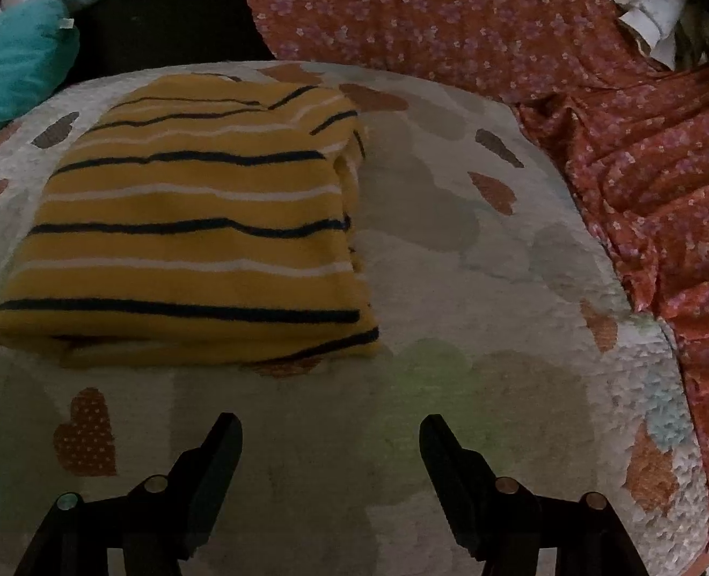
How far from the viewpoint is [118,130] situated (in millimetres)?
148

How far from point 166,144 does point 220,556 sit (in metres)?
0.207

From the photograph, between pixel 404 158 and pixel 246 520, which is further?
pixel 404 158

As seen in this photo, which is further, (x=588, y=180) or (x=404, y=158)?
(x=588, y=180)

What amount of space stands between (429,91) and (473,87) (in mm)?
120

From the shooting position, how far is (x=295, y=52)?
1.429ft

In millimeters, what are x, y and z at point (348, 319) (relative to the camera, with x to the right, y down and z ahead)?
(-3, 13, 139)

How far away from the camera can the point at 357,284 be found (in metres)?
0.144

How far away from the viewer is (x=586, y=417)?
186mm

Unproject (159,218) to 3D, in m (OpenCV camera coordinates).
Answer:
(-0.090, -0.035, 0.133)

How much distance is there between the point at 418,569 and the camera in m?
0.112

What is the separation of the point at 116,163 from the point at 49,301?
0.081 metres

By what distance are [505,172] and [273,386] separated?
0.357m

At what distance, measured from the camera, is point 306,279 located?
140 mm

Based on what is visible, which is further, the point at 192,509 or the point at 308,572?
the point at 308,572

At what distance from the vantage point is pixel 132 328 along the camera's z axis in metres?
0.117

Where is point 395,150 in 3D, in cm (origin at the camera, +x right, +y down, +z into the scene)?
(4.2, -13.8, 31.1)

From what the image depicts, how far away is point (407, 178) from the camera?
0.287 metres

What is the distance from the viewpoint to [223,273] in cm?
13.3

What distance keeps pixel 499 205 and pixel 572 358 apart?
0.166 meters

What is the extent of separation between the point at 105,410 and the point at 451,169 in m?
0.350

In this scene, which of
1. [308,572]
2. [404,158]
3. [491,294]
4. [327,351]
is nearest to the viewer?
[308,572]

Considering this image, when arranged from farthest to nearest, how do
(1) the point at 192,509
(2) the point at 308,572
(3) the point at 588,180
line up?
(3) the point at 588,180, (2) the point at 308,572, (1) the point at 192,509
